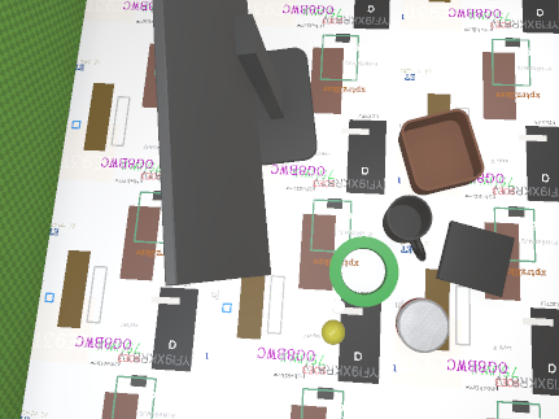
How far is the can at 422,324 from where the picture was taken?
29.9 inches.
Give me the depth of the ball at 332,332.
30.5 inches.
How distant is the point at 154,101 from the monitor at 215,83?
18.5 inches.
